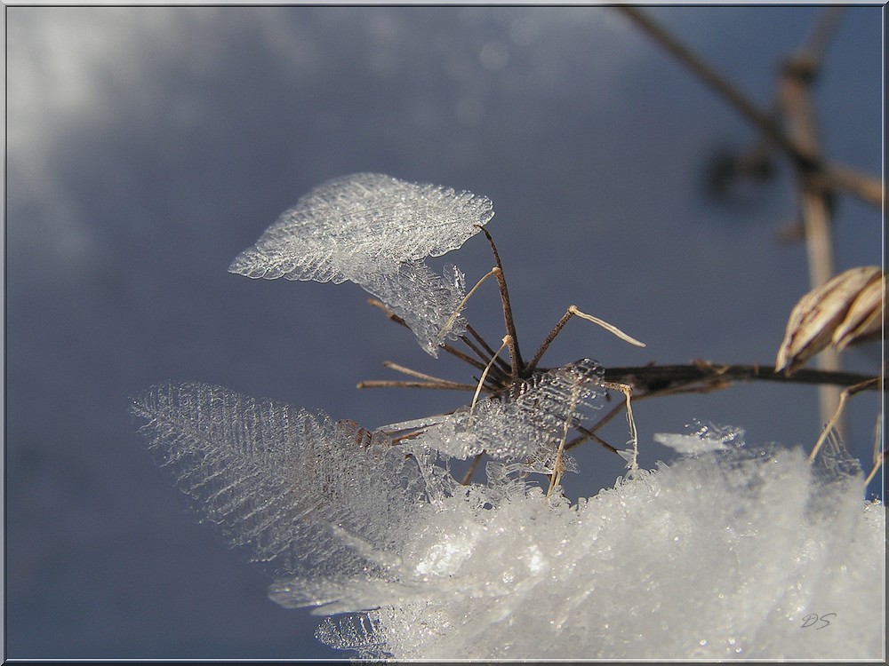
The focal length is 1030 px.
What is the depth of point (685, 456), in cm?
5.9
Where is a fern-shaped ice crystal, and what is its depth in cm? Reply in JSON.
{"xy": [286, 479], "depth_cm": 6.0}
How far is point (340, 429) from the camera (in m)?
0.06
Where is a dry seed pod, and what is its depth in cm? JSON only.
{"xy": [821, 316], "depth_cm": 6.3}
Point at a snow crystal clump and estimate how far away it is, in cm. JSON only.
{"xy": [642, 572], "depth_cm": 5.8}
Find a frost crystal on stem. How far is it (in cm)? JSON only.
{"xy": [376, 244], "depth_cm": 6.1}
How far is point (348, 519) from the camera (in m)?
0.06
